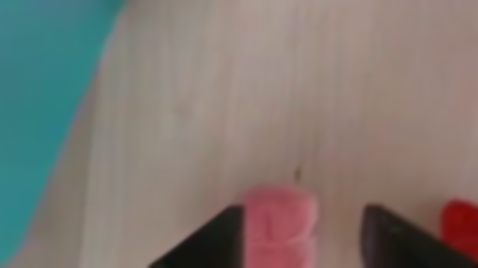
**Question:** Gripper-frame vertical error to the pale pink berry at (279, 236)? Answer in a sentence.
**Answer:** Seen from the wrist camera, the pale pink berry at (279, 236) sits off the gripper axis vertically, at 12 millimeters down.

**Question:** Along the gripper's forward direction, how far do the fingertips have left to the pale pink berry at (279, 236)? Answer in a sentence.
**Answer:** The axial distance from the jaws to the pale pink berry at (279, 236) is 16 millimeters.

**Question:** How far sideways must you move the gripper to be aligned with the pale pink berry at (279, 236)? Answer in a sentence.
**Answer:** I need to move sideways to line up with the pale pink berry at (279, 236), and the move is 6 millimeters to the left.

